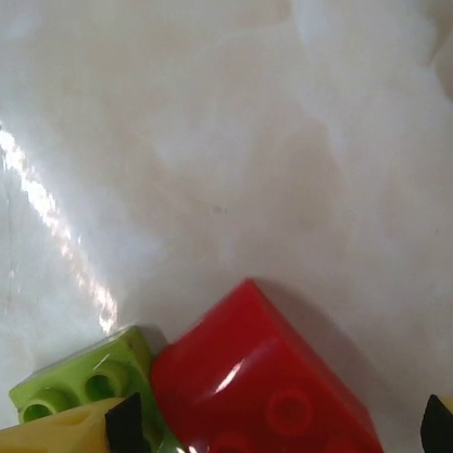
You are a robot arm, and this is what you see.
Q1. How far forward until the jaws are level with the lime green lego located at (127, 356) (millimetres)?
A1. About 10 mm.

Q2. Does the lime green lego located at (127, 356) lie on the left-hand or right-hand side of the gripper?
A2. Left.

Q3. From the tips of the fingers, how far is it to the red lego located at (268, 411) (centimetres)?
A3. About 0.6 cm.

